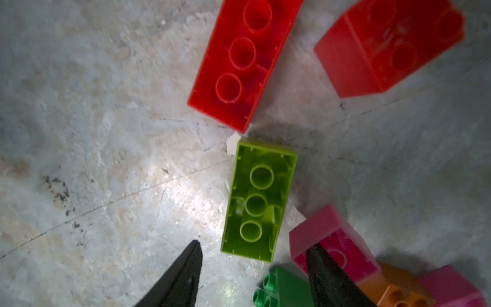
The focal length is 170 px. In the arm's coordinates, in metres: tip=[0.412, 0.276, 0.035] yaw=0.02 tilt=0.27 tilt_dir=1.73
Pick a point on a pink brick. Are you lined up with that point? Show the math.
Pink brick: pixel (326, 229)
Going straight down, the gripper lands at: (251, 244)
Offset right in the picture ~ 0.040 m
Offset up in the picture ~ 0.013 m
Picture right, in the arm's axes = (cos(yaw), sin(yaw)) = (cos(0.02), sin(0.02)) = (1.000, 0.020)
Picture up, in the arm's axes = (-sin(yaw), cos(yaw)) = (-0.020, 1.000)
Move = offset right * picture right + offset up * picture up = 0.040 * (1.000, 0.020) + 0.013 * (-0.020, 1.000) = (0.040, 0.014) m
Target = tip + move = (0.412, 0.276) + (0.040, 0.014) = (0.452, 0.290) m
Distance to move = sqrt(0.040**2 + 0.014**2) = 0.042 m
Lined up (within 0.02 m)? 0.042 >= 0.02, so no
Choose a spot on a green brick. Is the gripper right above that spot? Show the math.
Green brick: pixel (265, 162)
Going straight down, the gripper lands at: (251, 244)
Offset right in the picture ~ 0.007 m
Offset up in the picture ~ 0.045 m
Picture right, in the arm's axes = (cos(yaw), sin(yaw)) = (cos(0.02), sin(0.02)) = (1.000, 0.020)
Picture up, in the arm's axes = (-sin(yaw), cos(yaw)) = (-0.020, 1.000)
Move = offset right * picture right + offset up * picture up = 0.007 * (1.000, 0.020) + 0.045 * (-0.020, 1.000) = (0.006, 0.045) m
Target = tip + move = (0.412, 0.276) + (0.006, 0.045) = (0.418, 0.321) m
Distance to move = sqrt(0.006**2 + 0.045**2) = 0.045 m
Lined up (within 0.02 m)? 0.045 >= 0.02, so no
